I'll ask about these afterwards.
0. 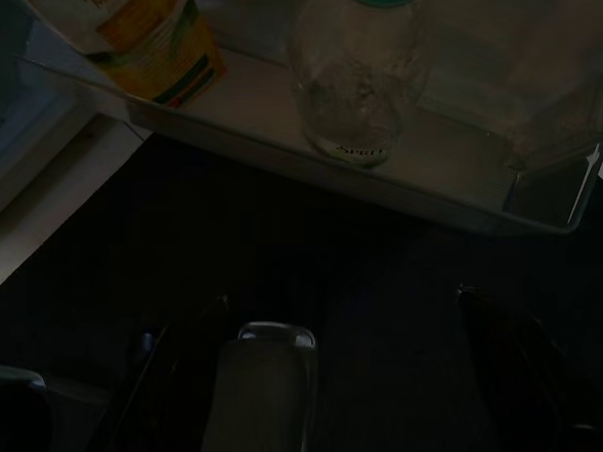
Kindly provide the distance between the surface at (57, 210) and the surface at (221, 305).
A straight line from the surface at (57, 210) to the surface at (221, 305) would be 23.3 inches long.
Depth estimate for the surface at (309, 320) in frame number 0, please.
The distance from the camera to the surface at (309, 320) in frame number 0 comes out to 23.2 inches.
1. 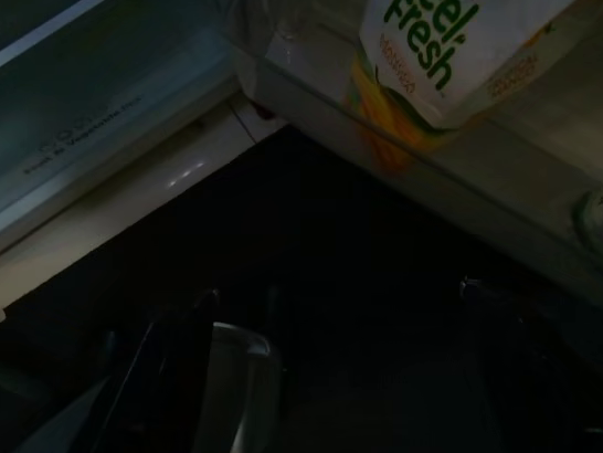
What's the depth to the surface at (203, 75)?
The camera is separated from the surface at (203, 75) by 21.2 inches.
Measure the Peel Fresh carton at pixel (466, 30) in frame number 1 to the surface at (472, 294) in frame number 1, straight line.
Measured point to point, the Peel Fresh carton at pixel (466, 30) in frame number 1 and the surface at (472, 294) in frame number 1 are 3.9 inches apart.
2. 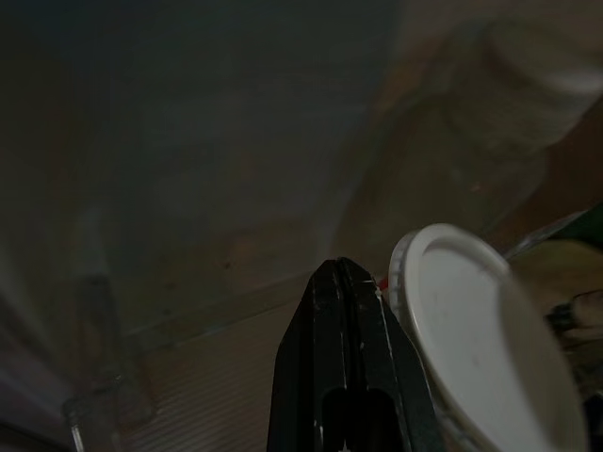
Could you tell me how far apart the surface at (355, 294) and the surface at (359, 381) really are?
The segment joining the surface at (355, 294) and the surface at (359, 381) has a length of 0.8 inches.
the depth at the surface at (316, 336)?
The distance from the camera to the surface at (316, 336) is 3.0 inches.
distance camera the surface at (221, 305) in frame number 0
In camera coordinates, the surface at (221, 305) in frame number 0 has a depth of 5.1 inches.
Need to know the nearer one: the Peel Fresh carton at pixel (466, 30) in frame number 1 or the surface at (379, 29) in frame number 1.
Of the Peel Fresh carton at pixel (466, 30) in frame number 1 and the surface at (379, 29) in frame number 1, the one in front from the camera's view is the Peel Fresh carton at pixel (466, 30) in frame number 1.
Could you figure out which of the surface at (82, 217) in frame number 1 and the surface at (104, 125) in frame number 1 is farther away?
Given the surface at (82, 217) in frame number 1 and the surface at (104, 125) in frame number 1, the farther one from the lens is the surface at (82, 217) in frame number 1.
